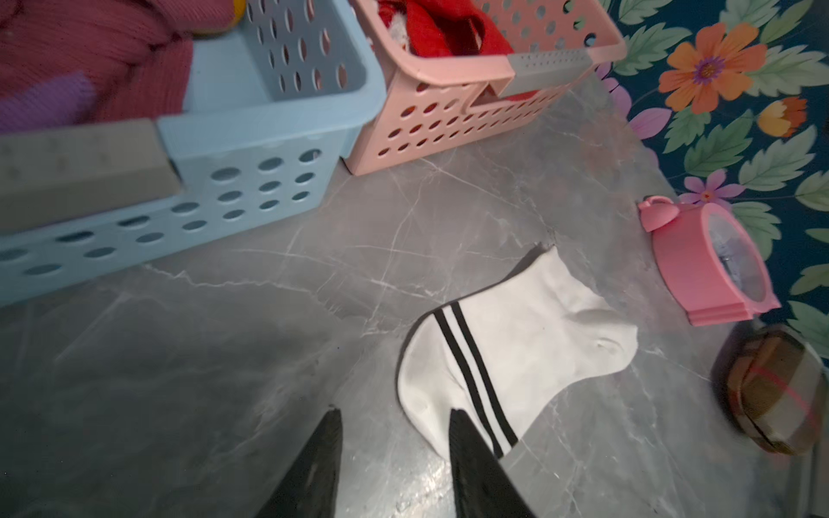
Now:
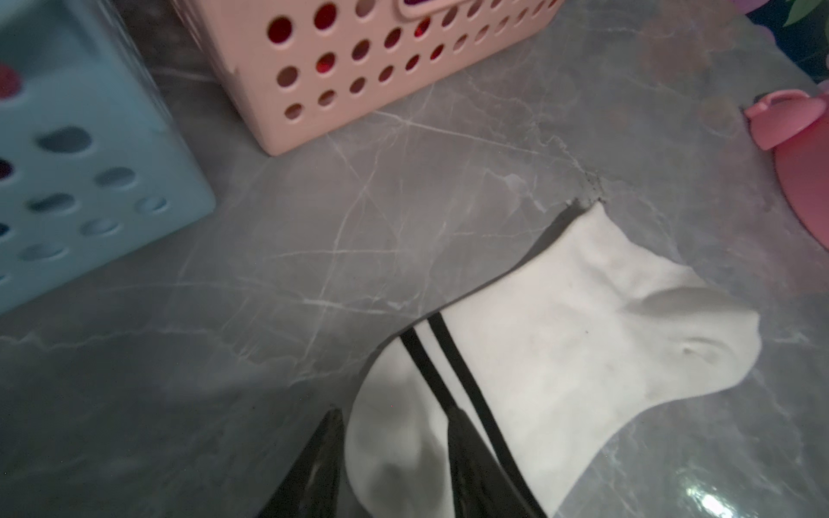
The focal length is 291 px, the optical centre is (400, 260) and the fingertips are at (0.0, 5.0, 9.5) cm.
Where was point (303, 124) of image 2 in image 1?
[383, 159]
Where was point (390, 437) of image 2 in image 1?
[427, 378]
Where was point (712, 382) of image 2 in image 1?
[611, 367]
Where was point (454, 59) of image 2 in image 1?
[475, 134]
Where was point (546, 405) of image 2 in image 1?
[518, 371]
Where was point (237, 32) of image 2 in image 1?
[390, 111]
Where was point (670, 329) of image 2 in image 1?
[590, 332]
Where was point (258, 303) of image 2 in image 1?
[342, 277]
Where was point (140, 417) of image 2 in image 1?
[262, 343]
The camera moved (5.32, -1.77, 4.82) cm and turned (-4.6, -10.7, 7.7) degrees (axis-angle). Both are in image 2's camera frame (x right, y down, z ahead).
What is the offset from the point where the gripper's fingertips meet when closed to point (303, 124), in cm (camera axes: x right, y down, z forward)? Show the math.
Same point in image 1: (383, 159)
Lens distortion: small
With the camera's turn undone = (383, 159) rotated by (4.6, 10.7, -7.7) degrees = (422, 131)
Disparity in x = 422 - 303 = 119 px
Pixels from centre = 422 - 400 = 22 px
Depth = (focal length × move right - pixels from centre × move ahead) / disparity = (291 × 5.32 - 22 × 4.82) / 119 = (1548.12 - 106.04) / 119 = 1442.08 / 119 = 12.1 cm
Right of the camera ≈ -4.1 cm
Down from the camera ≈ -5.3 cm
Offset = (right, down, depth) - fingertips = (-4.1, -5.3, 12.1) - (0.0, 5.0, 9.5) = (-4.1, -10.3, 2.6) cm
Between the fingers? no
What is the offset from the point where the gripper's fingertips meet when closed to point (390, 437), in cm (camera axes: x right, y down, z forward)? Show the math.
Same point in image 1: (427, 378)
Lens distortion: small
With the camera's turn undone = (427, 378) rotated by (4.6, 10.7, -7.7) degrees = (496, 347)
Disparity in x = 496 - 390 = 106 px
Pixels from centre = 496 - 400 = 96 px
Depth = (focal length × move right - pixels from centre × move ahead) / disparity = (291 × 5.32 - 96 × 4.82) / 106 = (1548.12 - 462.72) / 106 = 1085.4 / 106 = 10.2 cm
Right of the camera ≈ -0.4 cm
Down from the camera ≈ 5.8 cm
Offset = (right, down, depth) - fingertips = (-0.4, 5.8, 10.2) - (0.0, 5.0, 9.5) = (-0.4, 0.8, 0.7) cm
Between the fingers? maybe
